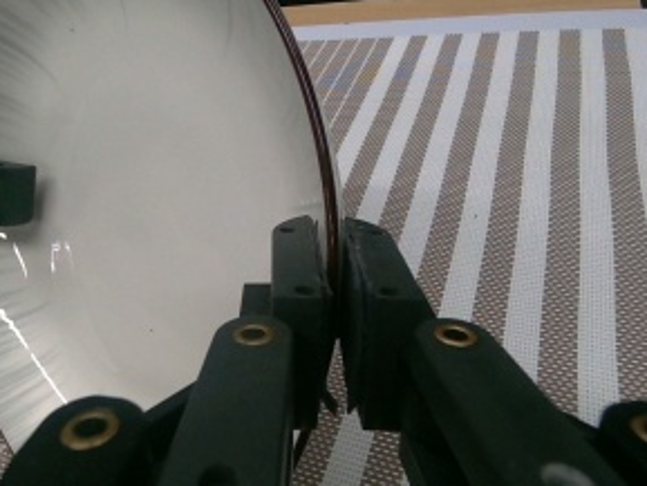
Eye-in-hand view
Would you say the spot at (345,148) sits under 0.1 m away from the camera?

No

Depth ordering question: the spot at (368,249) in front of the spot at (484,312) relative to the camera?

Yes

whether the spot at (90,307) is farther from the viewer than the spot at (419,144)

No

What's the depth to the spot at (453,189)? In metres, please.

0.224 m

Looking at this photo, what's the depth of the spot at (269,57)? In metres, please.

0.117 m

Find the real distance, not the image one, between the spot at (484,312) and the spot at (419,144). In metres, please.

0.104 m

